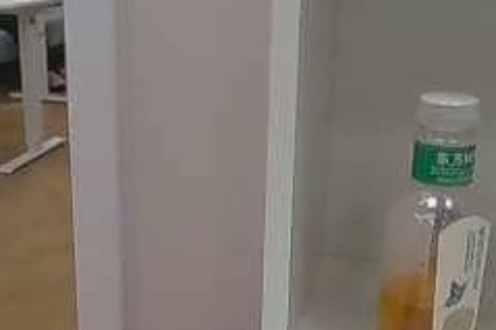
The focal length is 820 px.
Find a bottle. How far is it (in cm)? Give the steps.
Pixel: (436, 239)
Opposite edges: (386, 234), (487, 246)
Size in the image = √((487 - 386)² + (246 - 234)²) = 102 px
Real size ≈ 6.7 cm
Distance = focal length · real size / size in the image = 820 · 6.7 / 102 = 53.9 cm
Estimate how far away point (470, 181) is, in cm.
54.0
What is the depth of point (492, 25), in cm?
69.9
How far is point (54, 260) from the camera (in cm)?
267.2
